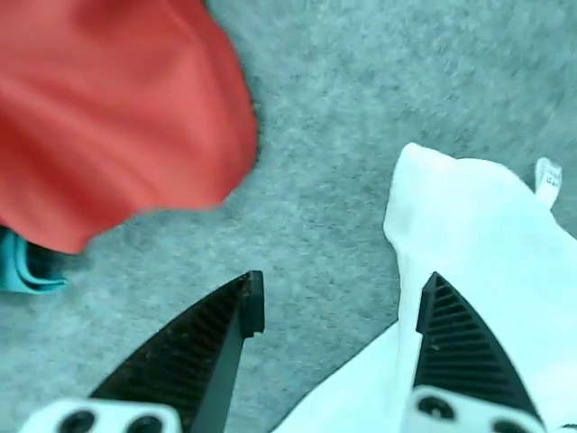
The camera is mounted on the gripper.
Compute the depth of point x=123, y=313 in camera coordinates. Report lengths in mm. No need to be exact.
182
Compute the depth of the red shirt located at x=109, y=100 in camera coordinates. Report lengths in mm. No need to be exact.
126
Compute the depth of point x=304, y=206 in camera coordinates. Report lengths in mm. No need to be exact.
168
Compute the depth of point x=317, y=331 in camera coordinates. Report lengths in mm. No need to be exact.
188
